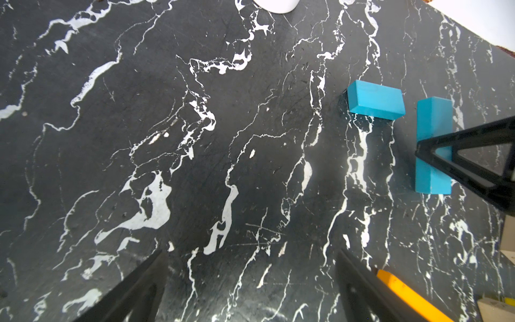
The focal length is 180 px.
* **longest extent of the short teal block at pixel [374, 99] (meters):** 0.064
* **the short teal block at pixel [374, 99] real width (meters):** 0.033
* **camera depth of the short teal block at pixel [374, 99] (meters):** 0.192
